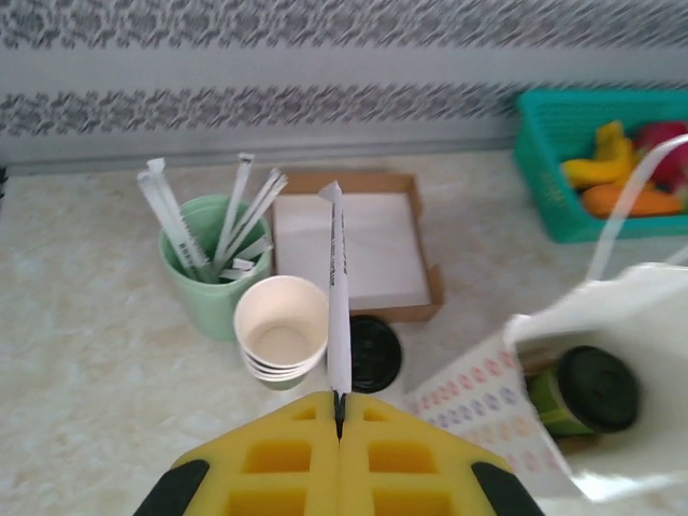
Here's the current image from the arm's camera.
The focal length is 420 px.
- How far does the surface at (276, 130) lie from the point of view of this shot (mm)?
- About 670 millimeters from the camera.
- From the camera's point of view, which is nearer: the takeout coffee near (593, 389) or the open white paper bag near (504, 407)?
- Looks like the open white paper bag.
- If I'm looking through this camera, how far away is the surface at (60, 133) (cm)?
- That's 59.9 centimeters.
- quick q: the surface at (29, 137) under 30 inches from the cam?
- yes
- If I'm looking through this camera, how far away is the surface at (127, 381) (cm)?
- Close to 48.4 centimeters.
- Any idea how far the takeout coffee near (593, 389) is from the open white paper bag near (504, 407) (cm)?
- They're about 16.0 centimeters apart.
